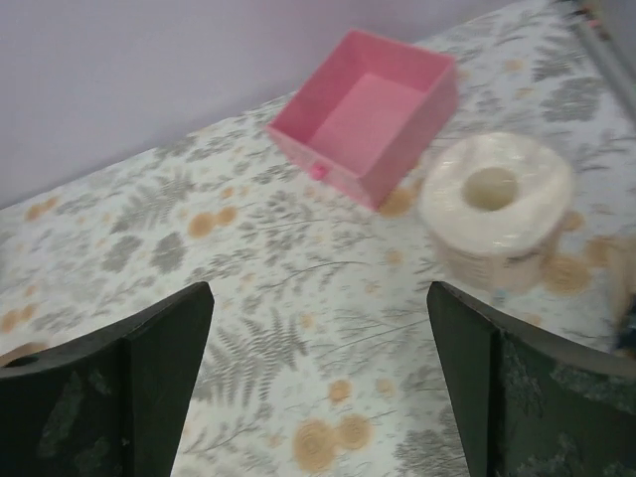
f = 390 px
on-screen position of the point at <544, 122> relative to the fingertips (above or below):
above
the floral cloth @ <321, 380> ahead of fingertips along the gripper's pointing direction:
65 mm
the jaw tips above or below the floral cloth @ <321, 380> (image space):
above
